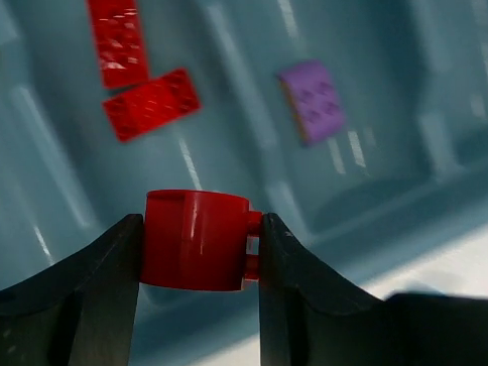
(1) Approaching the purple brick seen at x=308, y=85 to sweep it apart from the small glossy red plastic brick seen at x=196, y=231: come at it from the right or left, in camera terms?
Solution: left
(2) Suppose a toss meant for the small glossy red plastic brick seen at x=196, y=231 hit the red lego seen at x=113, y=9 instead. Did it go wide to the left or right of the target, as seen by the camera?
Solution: left
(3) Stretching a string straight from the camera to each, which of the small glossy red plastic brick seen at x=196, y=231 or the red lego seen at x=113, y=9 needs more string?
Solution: the red lego
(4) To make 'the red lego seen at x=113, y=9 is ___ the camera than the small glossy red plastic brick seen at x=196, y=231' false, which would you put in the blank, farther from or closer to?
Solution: closer to
